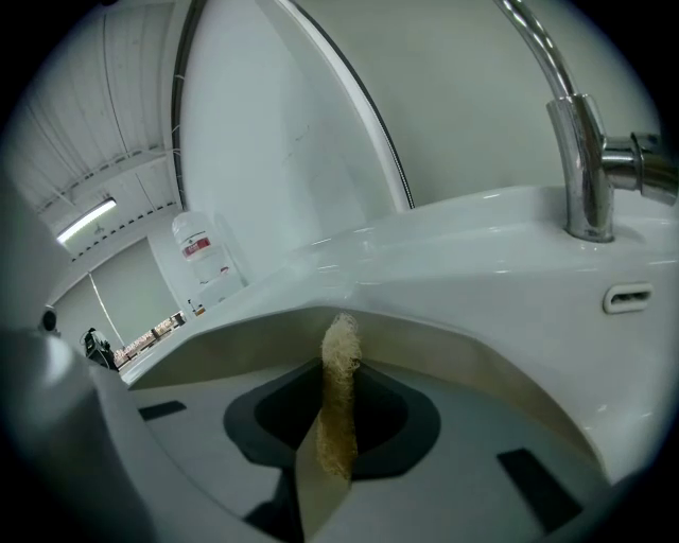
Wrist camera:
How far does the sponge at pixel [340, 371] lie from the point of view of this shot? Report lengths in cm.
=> 9.6 cm from the camera.
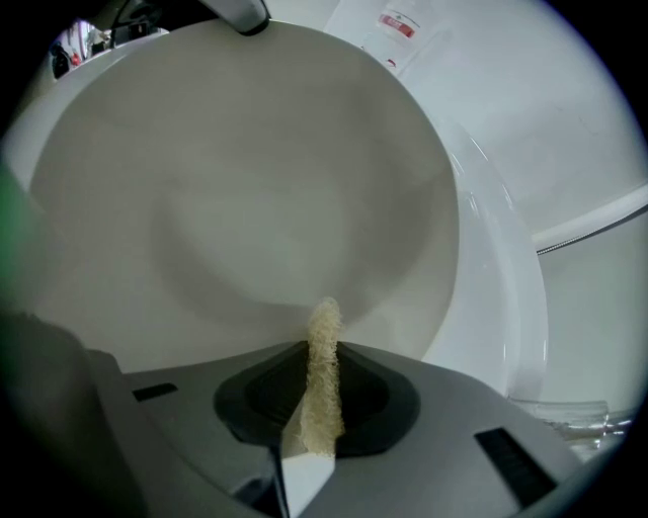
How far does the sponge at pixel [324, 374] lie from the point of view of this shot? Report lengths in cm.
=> 9.1 cm from the camera.
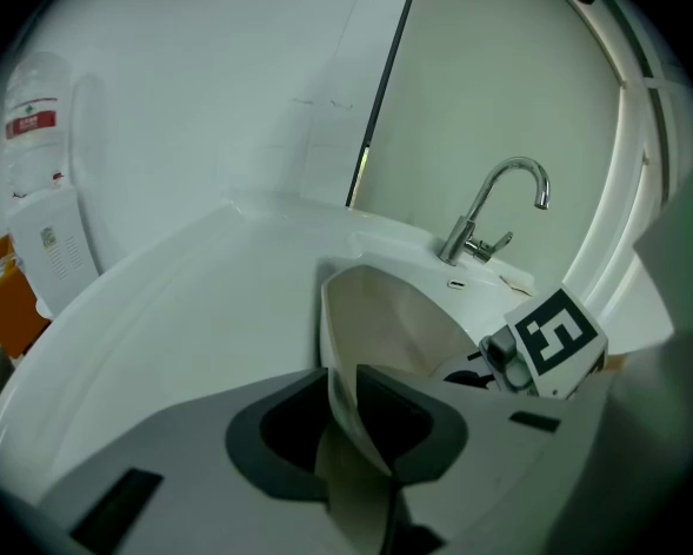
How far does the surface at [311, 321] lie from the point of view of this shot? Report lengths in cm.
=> 16.6 cm from the camera.
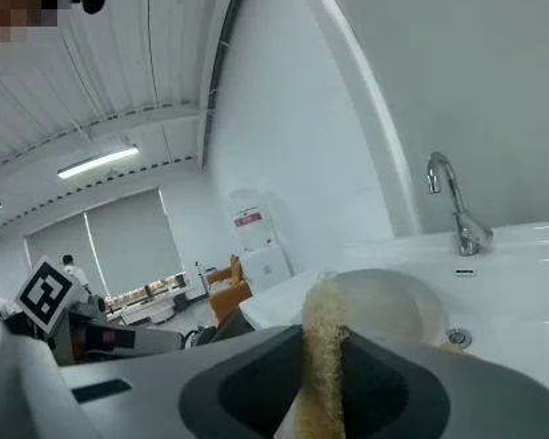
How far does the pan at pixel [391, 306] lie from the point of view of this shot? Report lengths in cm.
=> 43.8 cm from the camera.
